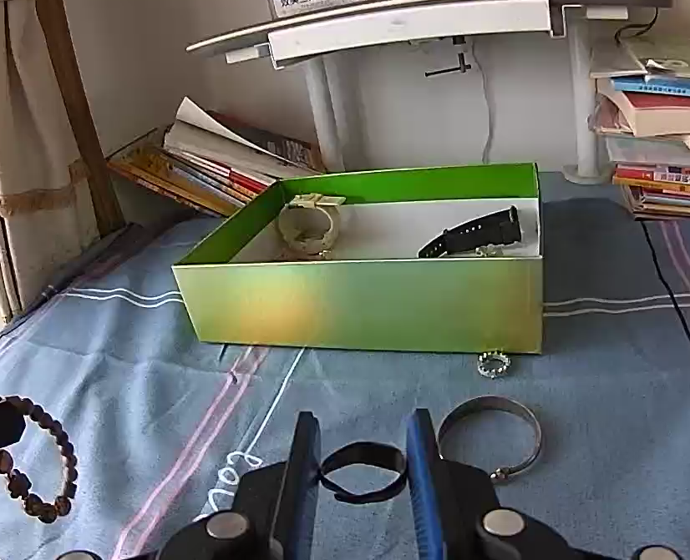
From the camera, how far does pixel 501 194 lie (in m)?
0.477

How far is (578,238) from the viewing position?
44.8 cm

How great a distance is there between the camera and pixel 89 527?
9.98 inches

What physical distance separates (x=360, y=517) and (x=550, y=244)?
0.319 metres

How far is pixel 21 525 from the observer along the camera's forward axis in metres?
0.259

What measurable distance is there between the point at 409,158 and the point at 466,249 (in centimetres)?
31.0

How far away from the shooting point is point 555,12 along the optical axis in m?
0.351

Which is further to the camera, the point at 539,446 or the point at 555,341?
the point at 555,341

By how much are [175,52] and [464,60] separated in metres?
0.456

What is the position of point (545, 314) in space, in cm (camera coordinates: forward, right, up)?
(36.1, 14.9, -2.5)

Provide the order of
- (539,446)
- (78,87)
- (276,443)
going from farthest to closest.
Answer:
(78,87) > (276,443) > (539,446)

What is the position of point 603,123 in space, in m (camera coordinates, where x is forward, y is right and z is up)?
(0.462, 0.263, 0.162)

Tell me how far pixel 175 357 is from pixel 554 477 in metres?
0.301

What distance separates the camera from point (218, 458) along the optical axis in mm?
296

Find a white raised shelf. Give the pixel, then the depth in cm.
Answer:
[425,22], 37.9 cm

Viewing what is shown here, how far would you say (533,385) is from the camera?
30.0 cm

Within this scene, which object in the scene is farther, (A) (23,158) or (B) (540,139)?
(B) (540,139)

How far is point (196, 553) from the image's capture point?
0.066 m
